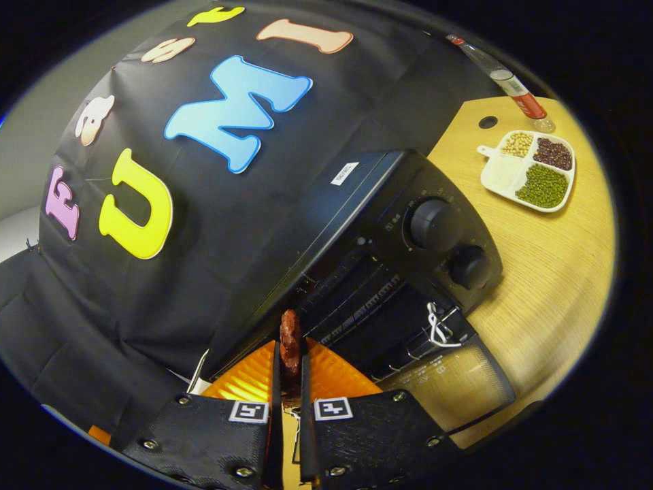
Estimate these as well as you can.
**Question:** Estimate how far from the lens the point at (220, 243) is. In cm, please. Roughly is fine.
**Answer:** 50 centimeters

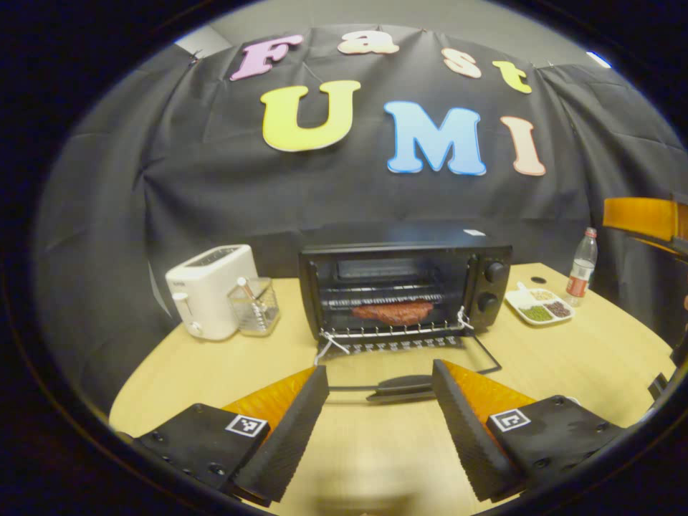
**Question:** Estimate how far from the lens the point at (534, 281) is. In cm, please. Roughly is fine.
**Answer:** 55 centimeters

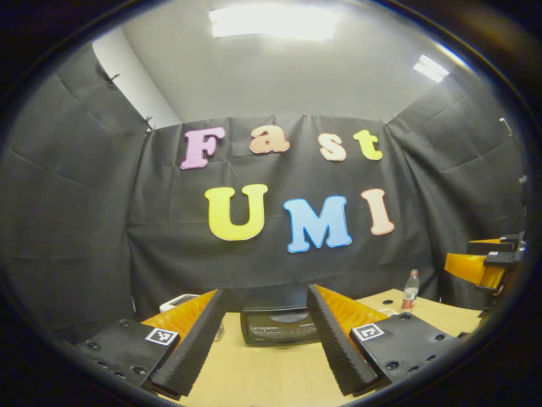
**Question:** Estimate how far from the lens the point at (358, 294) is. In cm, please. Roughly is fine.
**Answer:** 81 centimeters

